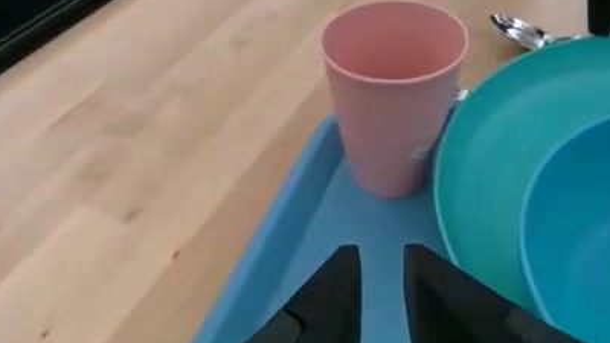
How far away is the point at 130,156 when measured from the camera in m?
0.391

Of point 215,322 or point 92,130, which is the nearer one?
point 215,322

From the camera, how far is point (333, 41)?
276mm

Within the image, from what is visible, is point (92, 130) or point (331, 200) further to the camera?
point (92, 130)

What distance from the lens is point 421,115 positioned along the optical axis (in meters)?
0.259

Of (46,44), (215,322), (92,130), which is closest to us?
(215,322)

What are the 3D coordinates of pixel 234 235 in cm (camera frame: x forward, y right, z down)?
(32.5, -4.6, 4.2)

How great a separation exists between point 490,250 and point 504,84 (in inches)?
4.65

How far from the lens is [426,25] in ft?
0.921

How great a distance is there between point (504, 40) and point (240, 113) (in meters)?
0.247

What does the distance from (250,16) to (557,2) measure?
1.018 ft

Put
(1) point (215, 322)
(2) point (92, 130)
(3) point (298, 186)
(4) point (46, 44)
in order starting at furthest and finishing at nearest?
(4) point (46, 44) → (2) point (92, 130) → (3) point (298, 186) → (1) point (215, 322)

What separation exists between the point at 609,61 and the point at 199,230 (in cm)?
29.7

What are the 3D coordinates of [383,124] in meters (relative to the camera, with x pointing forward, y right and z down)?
(0.263, 0.042, -0.025)

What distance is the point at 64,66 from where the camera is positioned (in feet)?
1.614

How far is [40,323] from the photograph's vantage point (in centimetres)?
29.7

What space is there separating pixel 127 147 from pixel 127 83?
90 mm

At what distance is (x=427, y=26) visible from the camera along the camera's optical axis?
281 millimetres

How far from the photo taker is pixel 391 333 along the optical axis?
0.258 metres

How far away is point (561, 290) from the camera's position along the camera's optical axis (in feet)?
0.803

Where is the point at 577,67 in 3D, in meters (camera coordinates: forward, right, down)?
(0.320, 0.183, -0.070)

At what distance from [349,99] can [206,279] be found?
0.140 m

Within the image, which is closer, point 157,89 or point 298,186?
point 298,186
